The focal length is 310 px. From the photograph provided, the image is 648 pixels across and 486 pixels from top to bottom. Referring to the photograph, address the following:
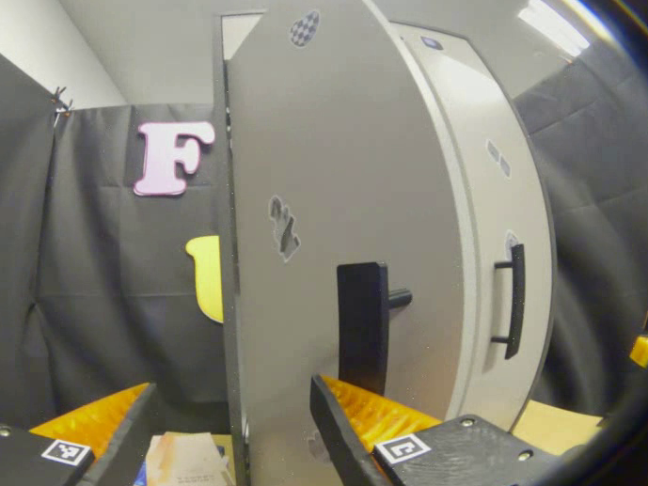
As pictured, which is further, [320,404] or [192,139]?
[192,139]

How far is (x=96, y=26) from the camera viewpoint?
1314 mm

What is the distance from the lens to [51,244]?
699 mm

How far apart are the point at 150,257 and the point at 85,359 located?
0.477 meters

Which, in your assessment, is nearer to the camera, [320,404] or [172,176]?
[320,404]

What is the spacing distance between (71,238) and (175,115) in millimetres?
714

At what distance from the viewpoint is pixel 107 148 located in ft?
2.858

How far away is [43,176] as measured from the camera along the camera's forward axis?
0.701 m

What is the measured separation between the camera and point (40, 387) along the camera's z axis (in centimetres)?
53.5

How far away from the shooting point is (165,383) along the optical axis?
796mm

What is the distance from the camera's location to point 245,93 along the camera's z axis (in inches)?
13.24

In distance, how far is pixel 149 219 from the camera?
0.896 m

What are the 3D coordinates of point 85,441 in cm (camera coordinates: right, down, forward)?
(-6.9, 7.9, 5.4)

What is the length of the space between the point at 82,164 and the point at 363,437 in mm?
1219

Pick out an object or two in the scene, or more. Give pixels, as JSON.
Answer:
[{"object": "cabinet door", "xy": [339, 267]}]

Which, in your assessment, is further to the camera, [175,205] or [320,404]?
[175,205]

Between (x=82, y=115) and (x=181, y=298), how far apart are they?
97.6cm

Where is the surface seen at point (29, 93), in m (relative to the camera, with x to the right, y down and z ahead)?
(-1.043, -0.672, 0.577)
